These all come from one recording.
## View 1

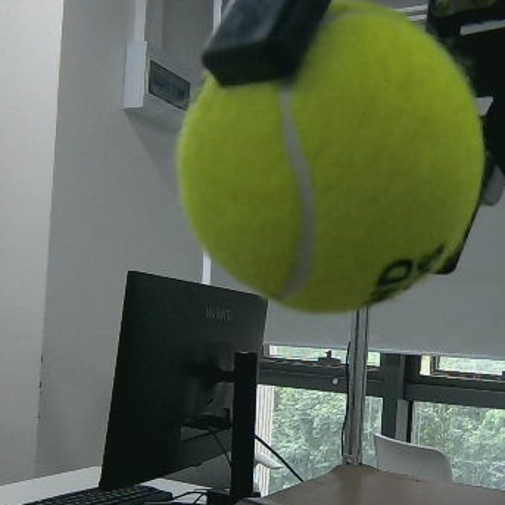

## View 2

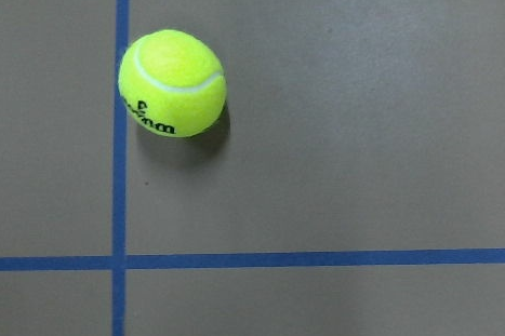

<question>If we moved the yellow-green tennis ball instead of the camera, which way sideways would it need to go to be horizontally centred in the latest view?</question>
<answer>Right.</answer>
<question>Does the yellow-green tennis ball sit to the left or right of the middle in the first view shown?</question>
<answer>Right.</answer>
